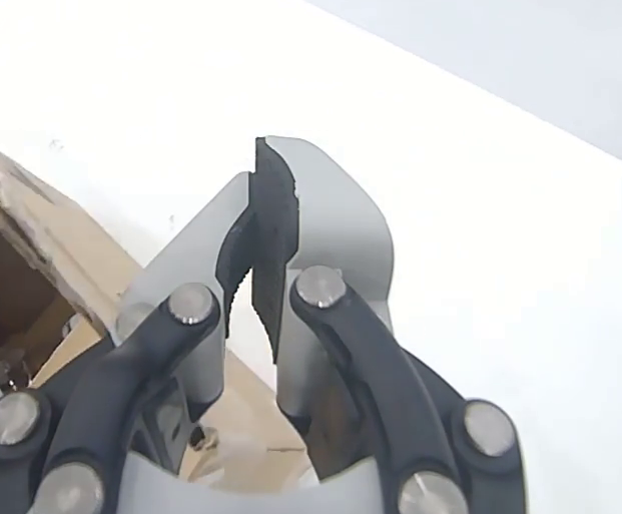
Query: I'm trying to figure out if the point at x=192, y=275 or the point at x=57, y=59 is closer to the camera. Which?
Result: The point at x=192, y=275
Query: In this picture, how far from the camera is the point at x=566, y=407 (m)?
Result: Roughly 0.276 m
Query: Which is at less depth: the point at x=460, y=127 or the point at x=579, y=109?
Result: The point at x=460, y=127
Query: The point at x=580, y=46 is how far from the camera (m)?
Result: Roughly 1.016 m
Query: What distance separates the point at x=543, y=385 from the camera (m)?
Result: Roughly 0.282 m
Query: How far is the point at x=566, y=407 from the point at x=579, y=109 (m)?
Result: Roughly 0.892 m
